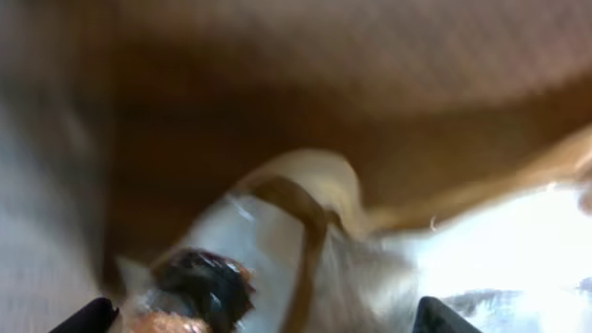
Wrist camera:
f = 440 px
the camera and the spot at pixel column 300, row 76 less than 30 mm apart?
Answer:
nope
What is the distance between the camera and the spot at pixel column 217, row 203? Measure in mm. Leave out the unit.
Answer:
73
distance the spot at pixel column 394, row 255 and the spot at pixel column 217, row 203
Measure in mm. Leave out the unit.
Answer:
34
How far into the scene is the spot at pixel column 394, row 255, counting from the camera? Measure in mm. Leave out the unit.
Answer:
83
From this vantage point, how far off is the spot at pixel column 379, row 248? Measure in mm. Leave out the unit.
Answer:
81
